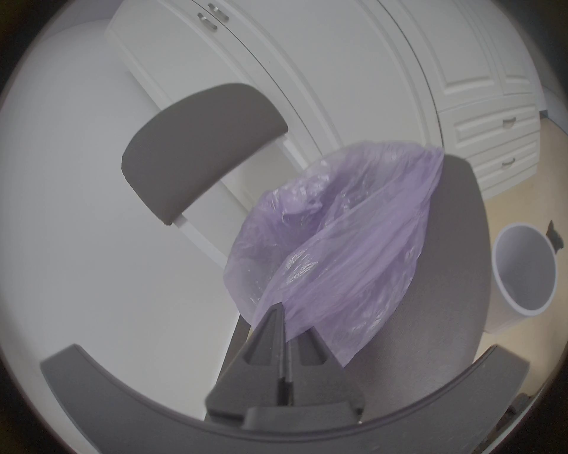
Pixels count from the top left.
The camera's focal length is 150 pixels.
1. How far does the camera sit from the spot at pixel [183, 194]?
~25.1 centimeters
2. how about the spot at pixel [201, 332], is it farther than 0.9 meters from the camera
No
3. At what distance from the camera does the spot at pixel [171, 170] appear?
~23.3 centimeters
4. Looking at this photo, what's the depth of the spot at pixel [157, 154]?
~21.7 centimeters
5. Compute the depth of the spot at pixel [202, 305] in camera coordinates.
~57.2 centimeters
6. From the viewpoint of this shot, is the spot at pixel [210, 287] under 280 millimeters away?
No
